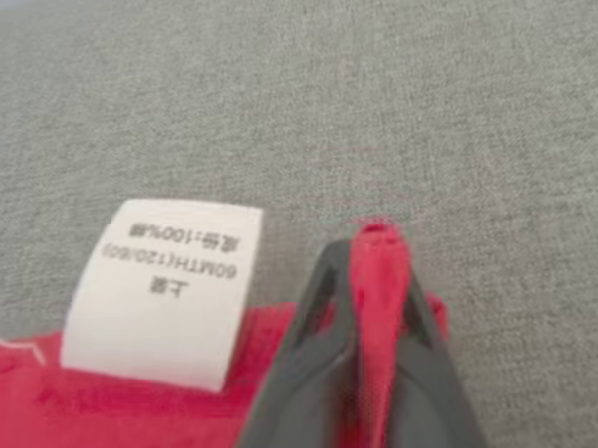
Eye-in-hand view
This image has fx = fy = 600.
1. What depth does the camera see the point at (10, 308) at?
The camera is 0.126 meters from the point at (10, 308).
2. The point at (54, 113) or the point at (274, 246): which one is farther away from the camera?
My answer is the point at (54, 113).
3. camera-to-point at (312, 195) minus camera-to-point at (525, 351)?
0.031 meters farther.
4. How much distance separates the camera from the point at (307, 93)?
It's 0.148 meters away.
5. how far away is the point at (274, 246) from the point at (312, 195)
Close to 0.015 meters.
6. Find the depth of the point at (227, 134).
0.144 meters.
